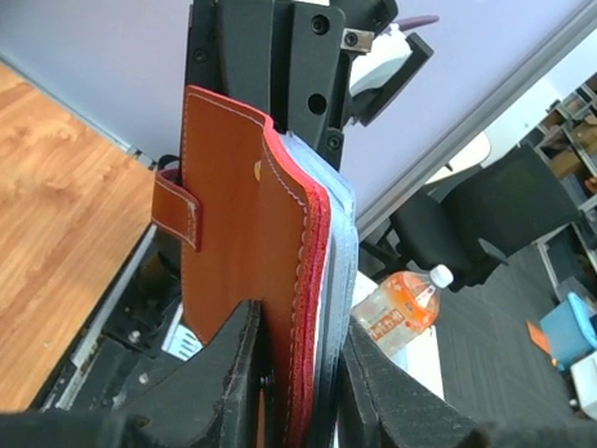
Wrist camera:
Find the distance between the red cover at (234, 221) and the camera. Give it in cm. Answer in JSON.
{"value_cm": 17.3}
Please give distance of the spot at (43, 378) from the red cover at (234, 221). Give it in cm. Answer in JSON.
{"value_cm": 45.9}
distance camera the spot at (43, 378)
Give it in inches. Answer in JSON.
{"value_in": 21.3}
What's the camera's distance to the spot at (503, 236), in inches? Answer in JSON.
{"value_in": 99.3}
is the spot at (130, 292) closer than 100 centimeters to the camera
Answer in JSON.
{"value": true}
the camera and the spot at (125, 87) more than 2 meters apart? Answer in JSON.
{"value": false}
